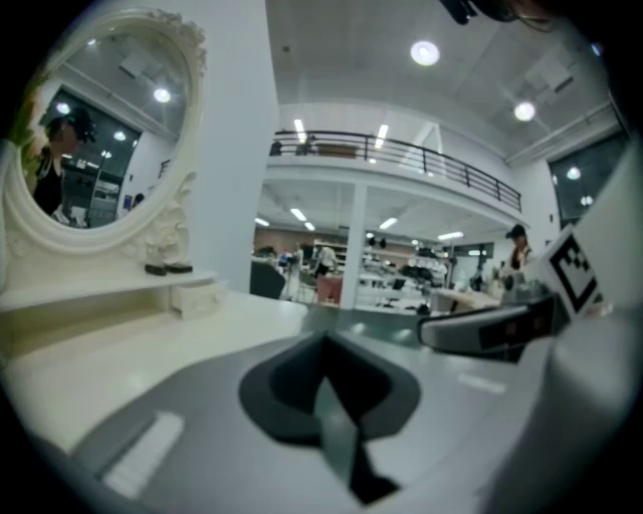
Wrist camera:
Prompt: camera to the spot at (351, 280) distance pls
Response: About 278 cm.

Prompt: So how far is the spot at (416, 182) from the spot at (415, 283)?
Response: About 218 cm.

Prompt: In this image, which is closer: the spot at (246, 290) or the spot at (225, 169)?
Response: The spot at (225, 169).

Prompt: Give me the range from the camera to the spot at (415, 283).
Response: About 308 cm.

